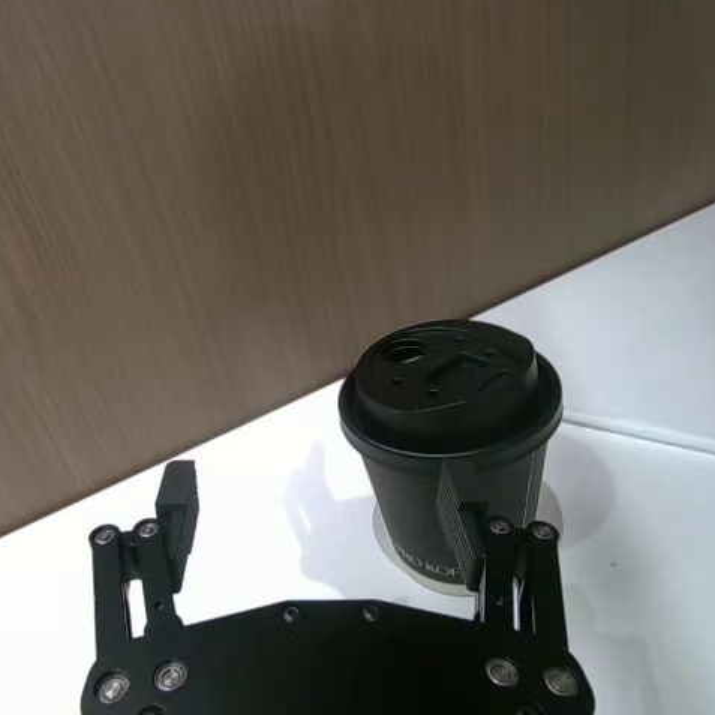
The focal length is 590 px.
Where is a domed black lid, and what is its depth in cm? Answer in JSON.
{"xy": [445, 388], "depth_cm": 21.1}
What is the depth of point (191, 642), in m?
0.119
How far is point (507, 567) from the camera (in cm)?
14.3
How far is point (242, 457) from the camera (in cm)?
38.3
